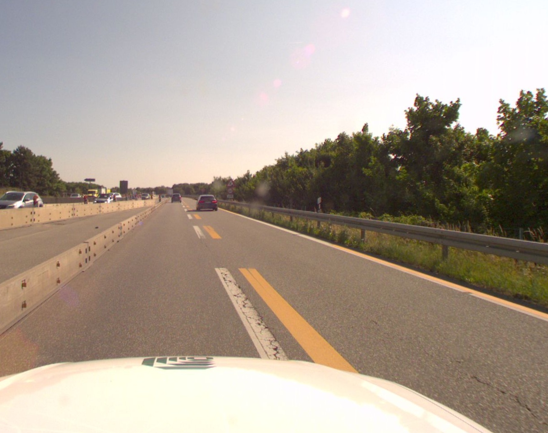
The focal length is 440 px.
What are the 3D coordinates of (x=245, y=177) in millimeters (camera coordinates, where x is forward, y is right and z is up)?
(68362, -4930, 5946)

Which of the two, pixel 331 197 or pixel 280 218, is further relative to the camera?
pixel 331 197

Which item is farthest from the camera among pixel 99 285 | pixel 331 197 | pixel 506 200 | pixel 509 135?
pixel 331 197

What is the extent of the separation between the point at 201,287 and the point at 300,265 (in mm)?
3101

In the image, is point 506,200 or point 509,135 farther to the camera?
point 506,200

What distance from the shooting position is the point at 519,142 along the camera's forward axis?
15108 millimetres

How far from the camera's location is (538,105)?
15881 millimetres

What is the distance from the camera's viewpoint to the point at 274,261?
9.92m

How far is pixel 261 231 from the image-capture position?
17.4m

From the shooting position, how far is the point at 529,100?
1560cm

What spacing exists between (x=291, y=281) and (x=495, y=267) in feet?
12.4

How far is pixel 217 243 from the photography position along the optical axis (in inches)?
507

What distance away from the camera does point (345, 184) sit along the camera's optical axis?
2704cm

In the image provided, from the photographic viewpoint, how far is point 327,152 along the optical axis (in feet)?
123

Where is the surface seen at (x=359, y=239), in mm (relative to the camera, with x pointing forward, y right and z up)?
(13242, 2198, -607)

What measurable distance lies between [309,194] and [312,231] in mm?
12655

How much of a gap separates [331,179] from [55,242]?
1954 centimetres

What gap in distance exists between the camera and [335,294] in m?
6.90

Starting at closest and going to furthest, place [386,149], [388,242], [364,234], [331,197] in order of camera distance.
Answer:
[388,242], [364,234], [386,149], [331,197]

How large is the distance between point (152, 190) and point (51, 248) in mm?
44527

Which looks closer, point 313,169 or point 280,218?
point 280,218

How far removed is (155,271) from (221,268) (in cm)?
131

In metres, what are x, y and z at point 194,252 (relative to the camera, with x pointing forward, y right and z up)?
(10.90, -2.08, -0.90)
